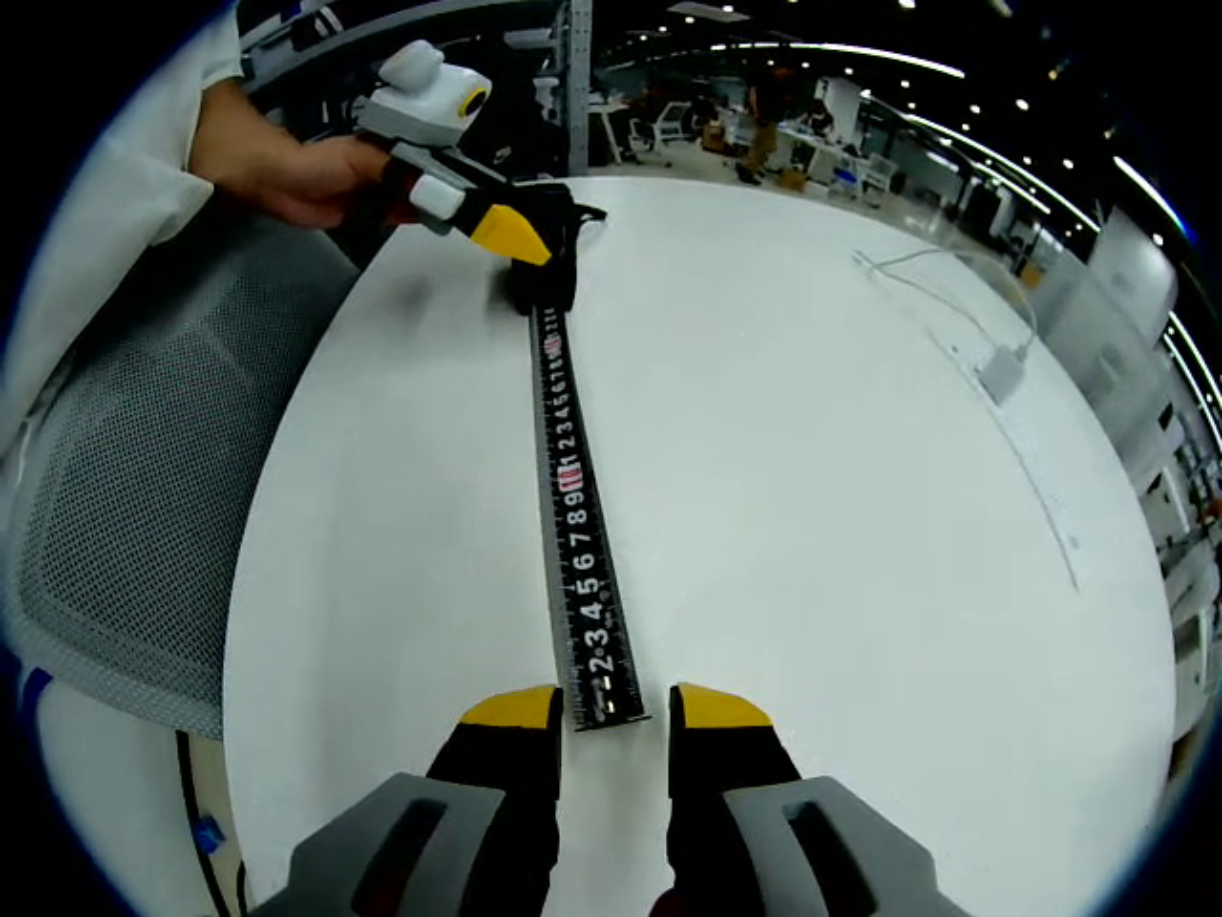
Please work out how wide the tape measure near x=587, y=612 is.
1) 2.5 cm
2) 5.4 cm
1) 2.5 cm
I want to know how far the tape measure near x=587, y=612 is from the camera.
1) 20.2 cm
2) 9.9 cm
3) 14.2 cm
3) 14.2 cm
